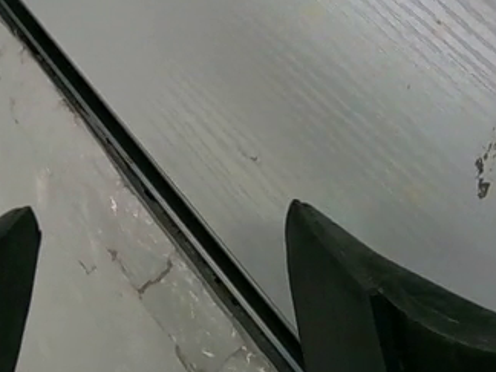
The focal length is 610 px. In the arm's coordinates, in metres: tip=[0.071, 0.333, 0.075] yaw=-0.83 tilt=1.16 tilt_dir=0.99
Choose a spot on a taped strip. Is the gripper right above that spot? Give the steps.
Taped strip: pixel (88, 276)
Going straight down, the gripper lands at: (250, 232)
Gap right in the picture ≈ -0.065 m
Gap up in the picture ≈ -0.013 m
Picture right, in the arm's axes = (cos(yaw), sin(yaw)) = (cos(-0.83), sin(-0.83)) = (0.675, -0.738)
Picture up, in the arm's axes = (-sin(yaw), cos(yaw)) = (0.738, 0.675)
Move = gap right × picture right + gap up × picture up = -0.065 × (0.675, -0.738) + (-0.013) × (0.738, 0.675) = (-0.053, 0.039) m
New position = tip + move = (0.071, 0.333) + (-0.053, 0.039) = (0.018, 0.372) m
Length of the move = √((-0.053)² + 0.039²) = 0.066 m
Lined up (within 0.02 m)? 0.066 ≥ 0.02, so no
